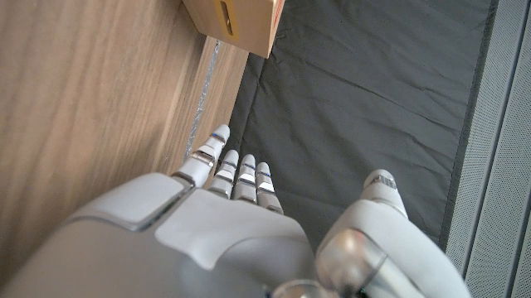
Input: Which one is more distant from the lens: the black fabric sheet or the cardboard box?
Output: The black fabric sheet
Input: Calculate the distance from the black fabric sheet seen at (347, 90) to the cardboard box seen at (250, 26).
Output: Approx. 21.1 inches
